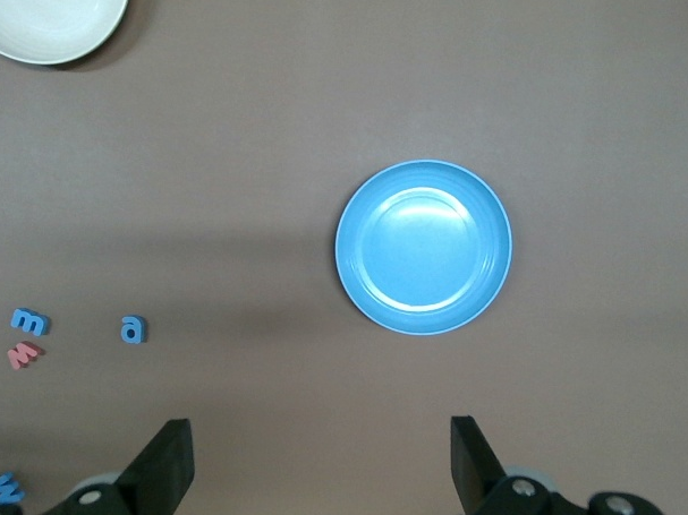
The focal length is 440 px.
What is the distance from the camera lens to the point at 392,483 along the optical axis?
21.70 inches

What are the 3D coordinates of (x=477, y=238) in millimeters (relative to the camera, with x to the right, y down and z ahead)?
(154, -22, 501)

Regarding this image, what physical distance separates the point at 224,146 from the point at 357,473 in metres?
0.431

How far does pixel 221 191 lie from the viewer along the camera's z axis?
0.505m

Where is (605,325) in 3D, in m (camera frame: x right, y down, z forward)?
(0.317, 0.082, 0.520)

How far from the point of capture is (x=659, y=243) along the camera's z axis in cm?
50.6

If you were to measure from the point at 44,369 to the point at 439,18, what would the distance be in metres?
0.619

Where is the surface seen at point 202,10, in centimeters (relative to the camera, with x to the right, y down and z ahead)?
(-15.4, -26.9, 48.0)

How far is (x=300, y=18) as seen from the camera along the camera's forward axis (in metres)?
0.479

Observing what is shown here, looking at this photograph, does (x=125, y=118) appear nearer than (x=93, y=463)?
Yes

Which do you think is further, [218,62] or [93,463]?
[93,463]

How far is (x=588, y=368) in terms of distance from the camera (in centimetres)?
52.8

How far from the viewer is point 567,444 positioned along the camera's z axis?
54.1 cm

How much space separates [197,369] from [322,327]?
0.529ft

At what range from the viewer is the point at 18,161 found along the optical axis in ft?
1.649

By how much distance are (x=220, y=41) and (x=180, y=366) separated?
1.242 feet

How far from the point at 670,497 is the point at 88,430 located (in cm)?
74.6

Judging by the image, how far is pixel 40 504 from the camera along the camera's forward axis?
1.841ft

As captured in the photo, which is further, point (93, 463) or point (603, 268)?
point (93, 463)

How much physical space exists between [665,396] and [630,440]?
7.0 cm

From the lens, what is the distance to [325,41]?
482 millimetres
